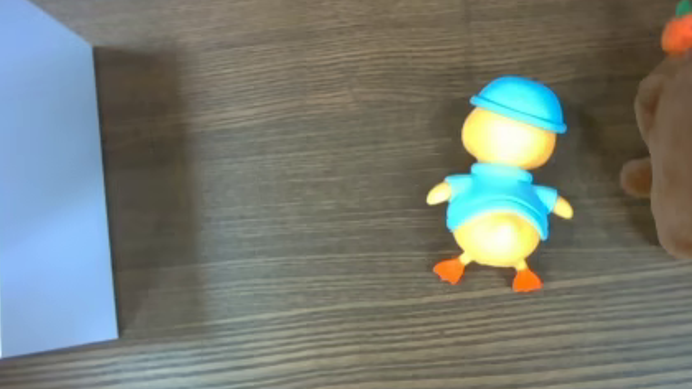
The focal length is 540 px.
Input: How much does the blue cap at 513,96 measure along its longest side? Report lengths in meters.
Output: 0.042 meters
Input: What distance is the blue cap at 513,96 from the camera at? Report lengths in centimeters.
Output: 27.9 centimeters
